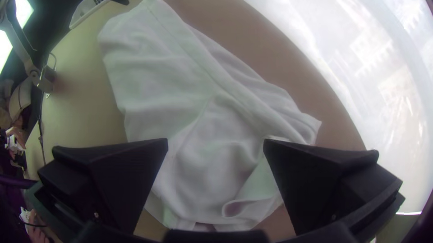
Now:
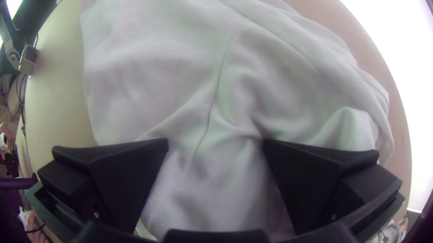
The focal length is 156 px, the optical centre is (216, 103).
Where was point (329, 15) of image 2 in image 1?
[284, 69]
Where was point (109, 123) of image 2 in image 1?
hidden
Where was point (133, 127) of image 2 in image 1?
hidden
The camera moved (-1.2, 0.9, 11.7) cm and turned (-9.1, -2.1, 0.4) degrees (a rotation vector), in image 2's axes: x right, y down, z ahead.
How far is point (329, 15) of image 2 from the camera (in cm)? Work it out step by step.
Match in image 1: (284, 69)
Lens distortion: too large to triangulate
Depth ≈ 14.2 cm
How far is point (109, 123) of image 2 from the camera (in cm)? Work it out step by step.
Match in image 1: hidden, so can't triangulate
Depth ≈ 11.2 cm
